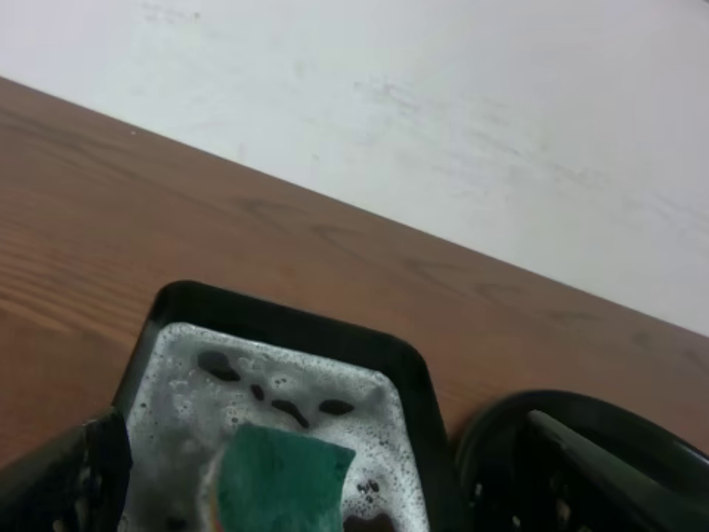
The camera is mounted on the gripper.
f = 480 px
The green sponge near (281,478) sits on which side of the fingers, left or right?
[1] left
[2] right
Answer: 1
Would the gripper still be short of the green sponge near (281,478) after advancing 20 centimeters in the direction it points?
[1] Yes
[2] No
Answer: 2
